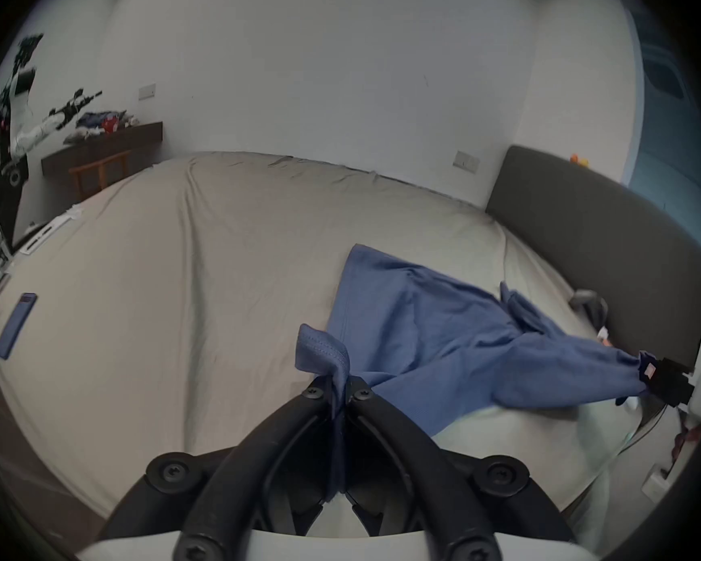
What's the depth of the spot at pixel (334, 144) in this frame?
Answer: Around 45.5 inches.
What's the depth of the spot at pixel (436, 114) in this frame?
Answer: About 40.4 inches from the camera.
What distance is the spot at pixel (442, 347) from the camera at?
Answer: It's 11.1 inches away.
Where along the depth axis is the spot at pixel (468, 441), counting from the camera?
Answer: The camera is 8.0 inches from the spot at pixel (468, 441).
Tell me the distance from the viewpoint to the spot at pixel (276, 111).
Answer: About 40.0 inches from the camera.
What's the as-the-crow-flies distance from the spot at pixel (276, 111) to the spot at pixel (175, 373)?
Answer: I get 53.5 inches.
